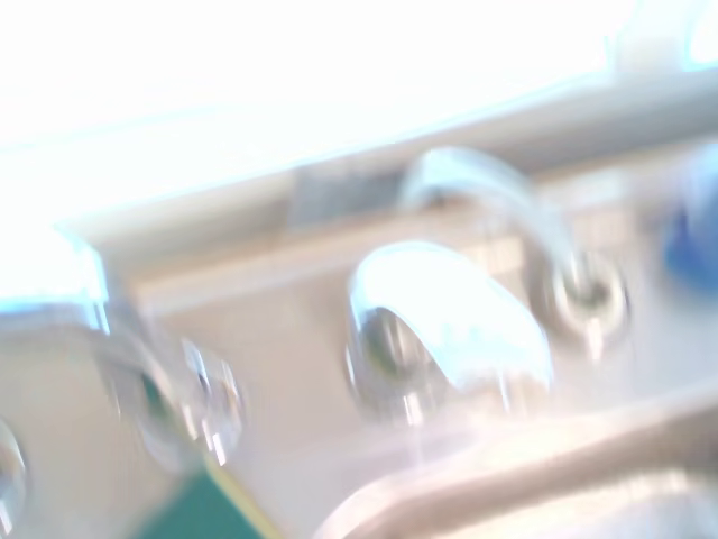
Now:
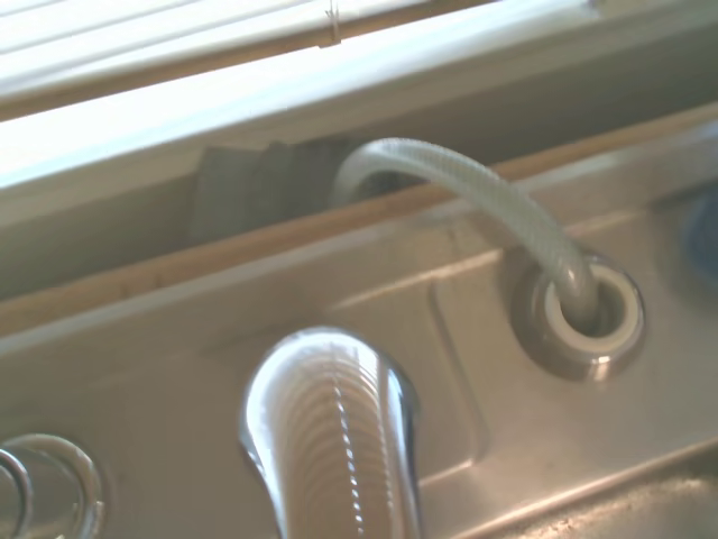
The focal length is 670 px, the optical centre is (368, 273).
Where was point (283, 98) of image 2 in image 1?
[363, 138]
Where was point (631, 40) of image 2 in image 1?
[645, 106]
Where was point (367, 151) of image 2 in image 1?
[429, 179]
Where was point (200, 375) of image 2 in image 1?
[303, 330]
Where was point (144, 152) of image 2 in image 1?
[253, 175]
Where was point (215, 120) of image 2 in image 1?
[310, 153]
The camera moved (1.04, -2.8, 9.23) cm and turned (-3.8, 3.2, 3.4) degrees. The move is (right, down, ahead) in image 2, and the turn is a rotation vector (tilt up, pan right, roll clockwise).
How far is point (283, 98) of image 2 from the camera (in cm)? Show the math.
In image 1: (363, 138)
Lens distortion: small
Corrected for the turn = (363, 138) rotated by (3.8, -3.2, -3.4) degrees = (316, 92)
Parallax in x = 316 − 283 = 33 px
Pixels from centre = 316 − 368 = -52 px
Depth = (focal length × move right − pixels from centre × move ahead) ÷ parallax = (670 × 1.04 − (-52) × 9.23) ÷ 33 = (696.8 − (-479.96)) ÷ 33 = 1176.76 ÷ 33 = 35.7 cm
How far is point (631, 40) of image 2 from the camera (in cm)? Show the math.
In image 1: (645, 106)
Lens distortion: small
Corrected for the turn = (645, 106) rotated by (3.8, -3.2, -3.4) degrees = (595, 47)
Parallax in x = 595 − 631 = -36 px
Pixels from centre = 595 − 368 = 227 px
Depth = (focal length × move right − pixels from centre × move ahead) ÷ parallax = (670 × 1.04 − 227 × 9.23) ÷ (-36) = (696.8 − 2095.21) ÷ (-36) = -1398.41 ÷ (-36) = 38.8 cm
